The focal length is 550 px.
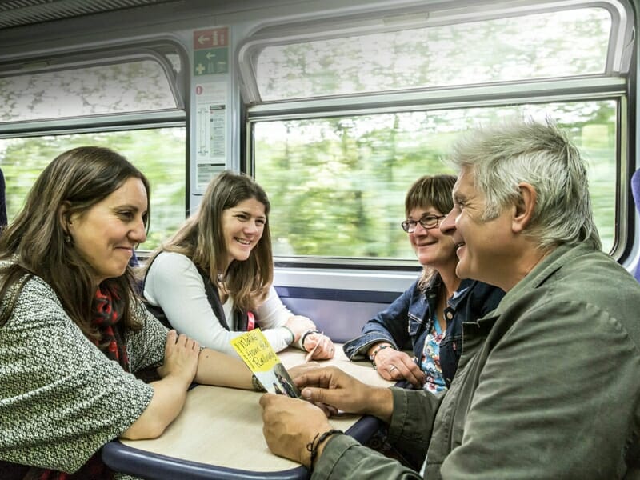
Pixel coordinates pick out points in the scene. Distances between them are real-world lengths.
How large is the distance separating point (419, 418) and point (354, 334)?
1351 millimetres

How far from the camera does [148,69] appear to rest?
336 cm

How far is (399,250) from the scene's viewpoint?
2.93 metres

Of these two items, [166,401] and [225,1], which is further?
[225,1]

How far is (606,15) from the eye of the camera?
2529mm

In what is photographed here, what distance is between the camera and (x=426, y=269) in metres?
2.25

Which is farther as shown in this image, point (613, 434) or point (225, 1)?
point (225, 1)

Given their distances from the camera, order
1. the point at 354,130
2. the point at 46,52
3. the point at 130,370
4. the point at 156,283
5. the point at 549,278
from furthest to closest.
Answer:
the point at 46,52
the point at 354,130
the point at 156,283
the point at 130,370
the point at 549,278

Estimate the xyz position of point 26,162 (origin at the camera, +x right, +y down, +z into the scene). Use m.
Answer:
(-2.04, -0.54, 3.80)

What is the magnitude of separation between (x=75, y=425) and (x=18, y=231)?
0.56m

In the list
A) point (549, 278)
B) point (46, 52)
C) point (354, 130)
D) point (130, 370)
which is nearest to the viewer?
point (549, 278)

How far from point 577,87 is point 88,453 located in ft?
8.24

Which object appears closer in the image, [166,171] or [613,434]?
[613,434]

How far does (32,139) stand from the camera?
3766 millimetres

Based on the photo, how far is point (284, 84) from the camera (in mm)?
3107

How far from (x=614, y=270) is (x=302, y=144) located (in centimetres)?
231

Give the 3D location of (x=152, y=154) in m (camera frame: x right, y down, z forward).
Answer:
(-1.05, -0.53, 3.42)

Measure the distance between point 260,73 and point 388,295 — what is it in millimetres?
1458

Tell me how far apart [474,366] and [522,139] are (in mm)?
463

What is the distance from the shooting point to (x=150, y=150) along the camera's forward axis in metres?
3.42

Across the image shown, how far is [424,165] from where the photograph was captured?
9.42 ft

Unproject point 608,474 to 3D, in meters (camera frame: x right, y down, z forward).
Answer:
(0.42, 0.34, 0.80)

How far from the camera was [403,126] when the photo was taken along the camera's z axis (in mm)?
2898
